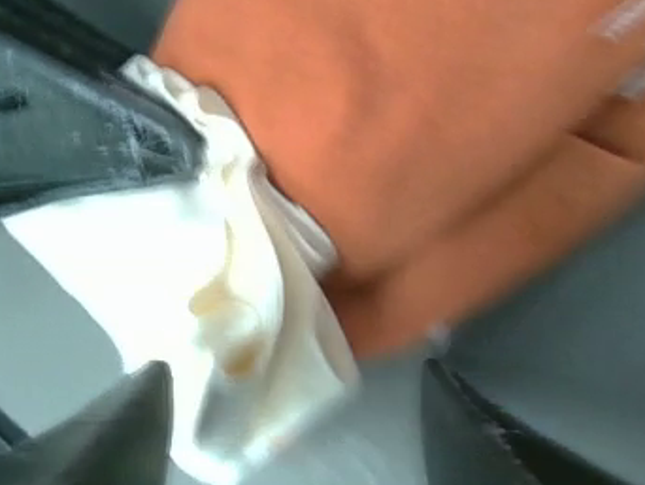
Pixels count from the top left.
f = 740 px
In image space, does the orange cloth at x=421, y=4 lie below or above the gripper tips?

Above.

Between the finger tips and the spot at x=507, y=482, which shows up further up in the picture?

The finger tips.

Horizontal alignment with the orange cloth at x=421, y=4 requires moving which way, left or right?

Right.

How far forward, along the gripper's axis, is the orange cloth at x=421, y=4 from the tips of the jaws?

2.5 centimeters.

